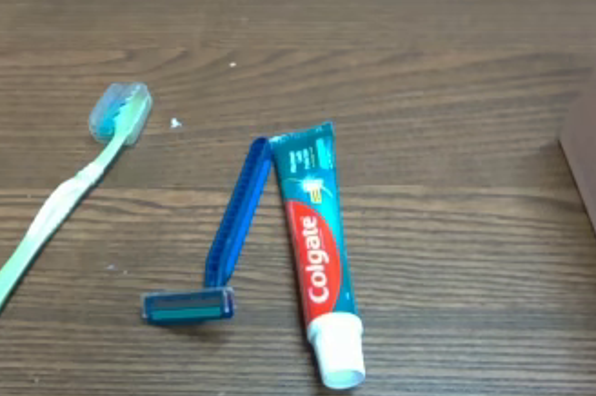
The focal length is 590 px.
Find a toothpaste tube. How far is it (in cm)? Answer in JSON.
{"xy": [304, 149], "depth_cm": 29.4}
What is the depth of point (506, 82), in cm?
34.7
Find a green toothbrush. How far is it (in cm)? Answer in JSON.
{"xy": [122, 109], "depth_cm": 31.4}
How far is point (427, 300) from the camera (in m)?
0.252
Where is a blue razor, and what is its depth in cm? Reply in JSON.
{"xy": [198, 306], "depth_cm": 24.0}
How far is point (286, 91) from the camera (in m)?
0.343
